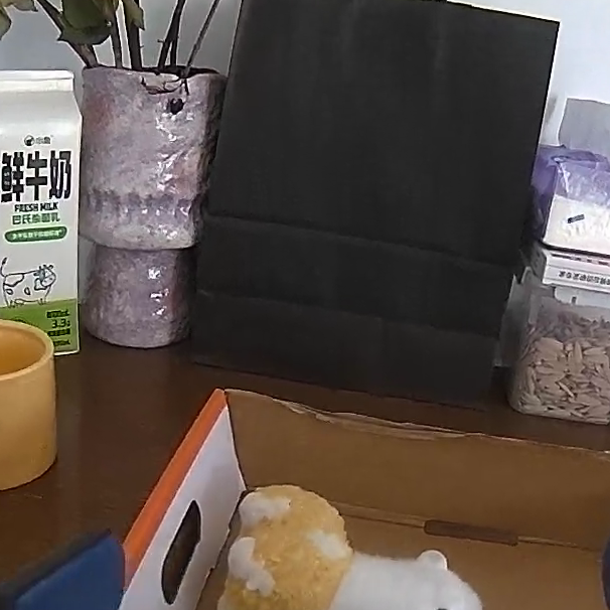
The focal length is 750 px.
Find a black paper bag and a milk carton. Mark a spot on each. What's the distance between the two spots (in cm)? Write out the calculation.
Black paper bag: pixel (377, 138), depth ≈ 57.5 cm
Milk carton: pixel (30, 160), depth ≈ 53.0 cm
Difference in the image plane ≈ 27.0 cm
Depth difference = 57.5 - 53.0 = 4.5 cm
Total distance = √(difference in the image plane² + depth difference²) = √(27.0² + 4.5²) = 27.4 cm
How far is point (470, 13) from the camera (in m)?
0.539
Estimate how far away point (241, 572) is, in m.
0.319
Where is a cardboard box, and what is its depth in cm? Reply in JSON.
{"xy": [522, 519], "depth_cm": 45.4}
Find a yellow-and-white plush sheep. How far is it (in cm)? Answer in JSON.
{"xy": [299, 597], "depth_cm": 31.3}
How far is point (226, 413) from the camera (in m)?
0.434
